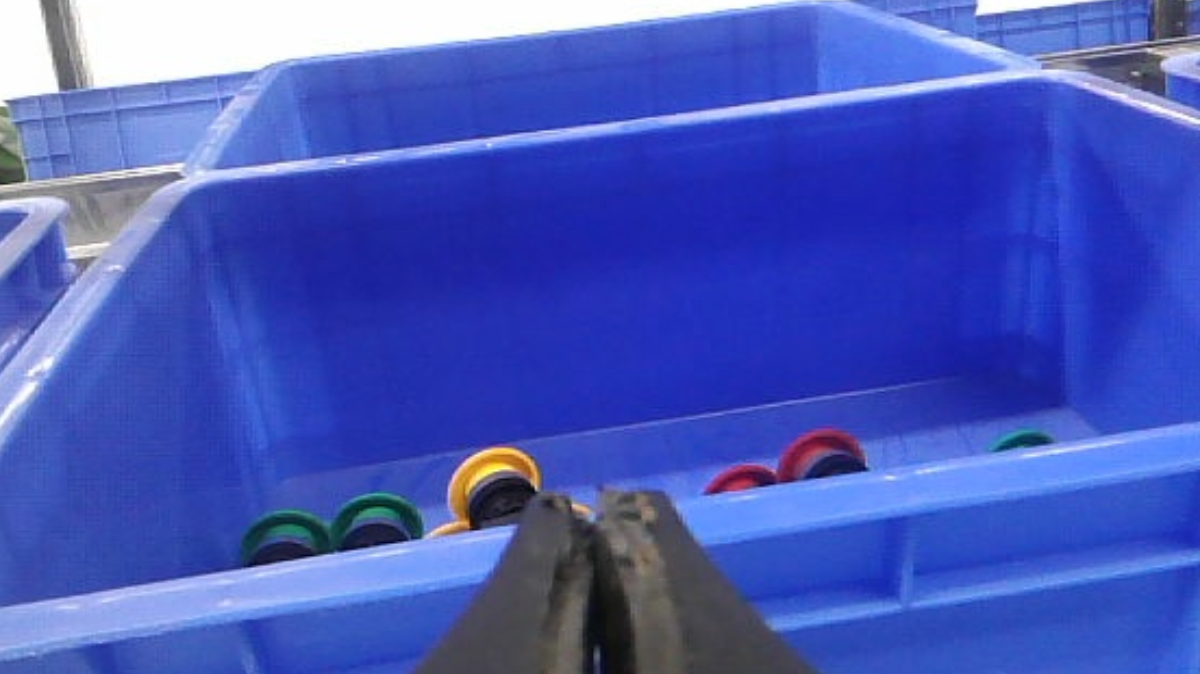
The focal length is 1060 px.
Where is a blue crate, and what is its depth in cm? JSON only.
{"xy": [427, 96], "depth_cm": 80.3}
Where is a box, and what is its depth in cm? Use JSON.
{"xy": [929, 270], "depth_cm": 54.4}
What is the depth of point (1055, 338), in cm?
53.6
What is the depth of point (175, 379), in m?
0.410
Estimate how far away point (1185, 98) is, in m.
0.494
